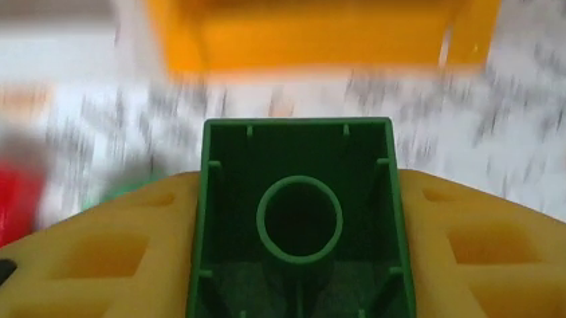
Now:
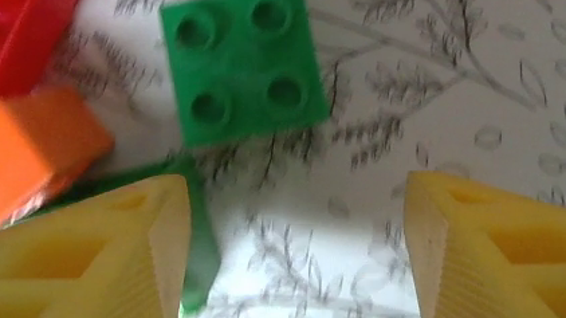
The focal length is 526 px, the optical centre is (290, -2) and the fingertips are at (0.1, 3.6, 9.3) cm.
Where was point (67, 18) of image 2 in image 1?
[34, 212]
